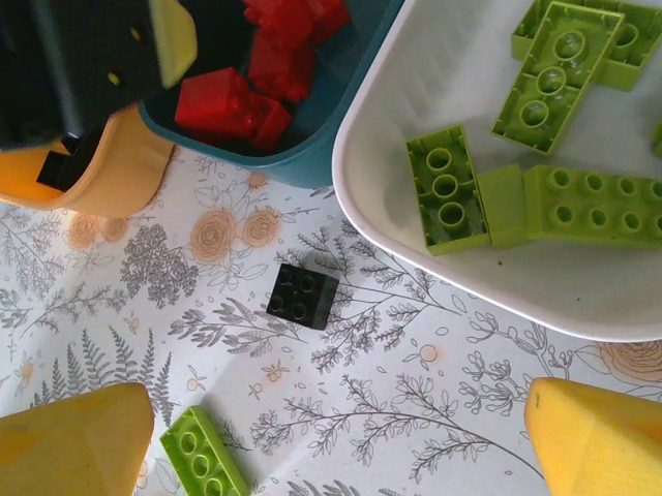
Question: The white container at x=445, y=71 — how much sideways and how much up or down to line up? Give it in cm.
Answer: Translate 6.7cm to the right and 6.6cm up.

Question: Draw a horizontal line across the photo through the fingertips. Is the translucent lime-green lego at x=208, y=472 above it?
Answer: No.

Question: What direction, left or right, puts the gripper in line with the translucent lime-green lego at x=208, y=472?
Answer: Confirmed: left.

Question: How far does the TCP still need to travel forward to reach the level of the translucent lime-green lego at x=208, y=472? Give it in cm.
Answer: I'd say 9.0cm.

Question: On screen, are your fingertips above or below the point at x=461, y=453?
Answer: In the camera image, the fingertips are above the point at x=461, y=453.

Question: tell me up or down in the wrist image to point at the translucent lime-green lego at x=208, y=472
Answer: Down from the camera's view.

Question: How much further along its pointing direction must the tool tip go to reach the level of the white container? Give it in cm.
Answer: 19.1cm more.

